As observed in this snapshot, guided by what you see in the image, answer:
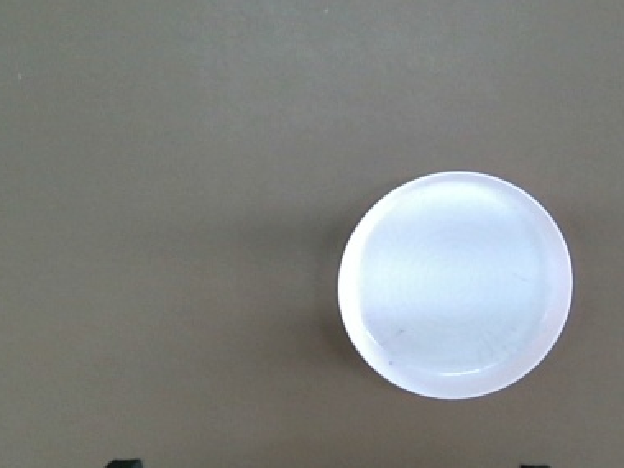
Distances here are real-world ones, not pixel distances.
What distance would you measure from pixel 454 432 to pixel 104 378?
0.297 meters

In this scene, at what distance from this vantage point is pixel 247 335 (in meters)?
0.530

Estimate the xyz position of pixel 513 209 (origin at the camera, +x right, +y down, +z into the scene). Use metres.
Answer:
(0.159, -0.019, 0.489)

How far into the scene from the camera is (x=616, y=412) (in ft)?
1.679

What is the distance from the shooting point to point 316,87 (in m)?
0.493

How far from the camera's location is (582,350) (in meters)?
0.507

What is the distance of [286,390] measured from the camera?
1.752 ft

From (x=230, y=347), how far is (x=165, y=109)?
19.7 cm

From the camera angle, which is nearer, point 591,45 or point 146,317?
point 591,45

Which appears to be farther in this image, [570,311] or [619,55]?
[570,311]

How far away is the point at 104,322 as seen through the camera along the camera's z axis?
1.763ft

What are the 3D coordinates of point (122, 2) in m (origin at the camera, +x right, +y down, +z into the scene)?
(-0.141, -0.173, 0.495)

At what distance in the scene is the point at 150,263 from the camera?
0.526 meters

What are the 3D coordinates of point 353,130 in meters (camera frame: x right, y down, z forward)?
(0.033, -0.080, 0.496)

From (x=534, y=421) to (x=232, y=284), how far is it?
27.8 centimetres

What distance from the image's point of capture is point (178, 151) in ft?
1.672

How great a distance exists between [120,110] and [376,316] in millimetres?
257

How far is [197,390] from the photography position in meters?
0.540

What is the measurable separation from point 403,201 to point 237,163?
0.133 metres

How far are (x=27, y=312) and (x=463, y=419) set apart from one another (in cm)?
37.2
